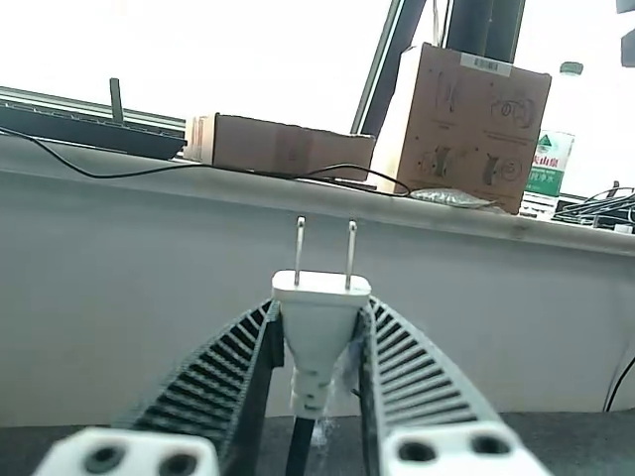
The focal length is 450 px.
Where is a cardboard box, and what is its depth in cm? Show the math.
Location: (461, 128)
Edges: (389, 109), (535, 144)
Size in the image = sqrt((535 - 389)^2 + (144 - 109)^2) = 150 px
Actual size ≈ 19.6 cm
Depth = focal length * actual size / size in the image = 450 * 19.6 / 150 = 58.8 cm
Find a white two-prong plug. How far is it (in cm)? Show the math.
Location: (320, 302)
Edges: (273, 298), (353, 330)
Size in the image = sqrt((353 - 273)^2 + (330 - 298)^2) = 86 px
Actual size ≈ 2.5 cm
Depth = focal length * actual size / size in the image = 450 * 2.5 / 86 = 13.1 cm
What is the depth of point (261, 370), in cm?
10.9
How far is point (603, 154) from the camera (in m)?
1.18
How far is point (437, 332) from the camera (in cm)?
55.3
